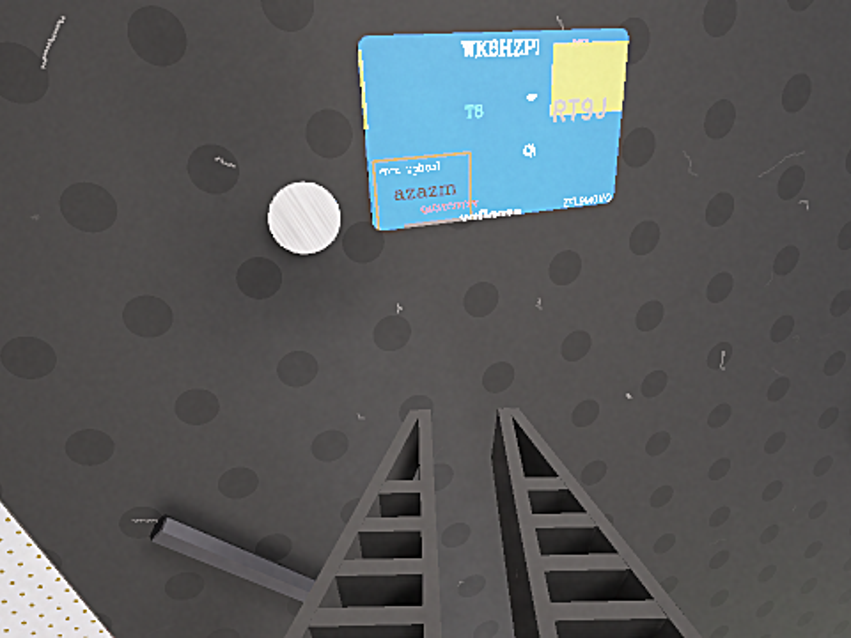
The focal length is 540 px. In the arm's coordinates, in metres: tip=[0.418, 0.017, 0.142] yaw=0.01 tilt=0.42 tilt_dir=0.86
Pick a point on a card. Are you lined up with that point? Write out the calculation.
Card: at (490, 123)
Where the gripper would land: (381, 310)
Error right in the image ≈ 0.037 m
Error up in the image ≈ 0.058 m
Image right, in the arm's axes = (cos(yaw), sin(yaw)) = (cos(0.01), sin(0.01)) = (1.000, 0.010)
Image up, in the arm's axes = (-sin(yaw), cos(yaw)) = (-0.010, 1.000)
Move = error right × image right + error up × image up = 0.037 × (1.000, 0.010) + 0.058 × (-0.010, 1.000) = (0.036, 0.058) m
New position = tip + move = (0.418, 0.017) + (0.036, 0.058) = (0.454, 0.075) m
Length of the move = √(0.036² + 0.058²) = 0.068 m
Lined up (within 0.02 m)? 0.068 ≥ 0.02, so no
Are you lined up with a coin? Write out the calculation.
Coin: at (304, 218)
Where the gripper would land: (381, 310)
Error right in the image ≈ -0.022 m
Error up in the image ≈ 0.033 m
Image right, in the arm's axes = (cos(yaw), sin(yaw)) = (cos(0.01), sin(0.01)) = (1.000, 0.010)
Image up, in the arm's axes = (-sin(yaw), cos(yaw)) = (-0.010, 1.000)
Move = error right × image right + error up × image up = -0.022 × (1.000, 0.010) + 0.033 × (-0.010, 1.000) = (-0.022, 0.033) m
New position = tip + move = (0.418, 0.017) + (-0.022, 0.033) = (0.396, 0.050) m
Length of the move = √((-0.022)² + 0.033²) = 0.040 m
Lined up (within 0.02 m)? 0.040 ≥ 0.02, so no
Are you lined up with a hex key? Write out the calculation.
Hex key: at (231, 557)
Where the gripper would land: (381, 310)
Error right in the image ≈ -0.059 m
Error up in the image ≈ -0.082 m
Image right, in the arm's axes = (cos(yaw), sin(yaw)) = (cos(0.01), sin(0.01)) = (1.000, 0.010)
Image up, in the arm's axes = (-sin(yaw), cos(yaw)) = (-0.010, 1.000)
Move = error right × image right + error up × image up = -0.059 × (1.000, 0.010) + (-0.082) × (-0.010, 1.000) = (-0.058, -0.083) m
New position = tip + move = (0.418, 0.017) + (-0.058, -0.083) = (0.360, -0.066) m
Length of the move = √((-0.058)² + (-0.083)²) = 0.101 m
Lined up (within 0.02 m)? 0.101 ≥ 0.02, so no
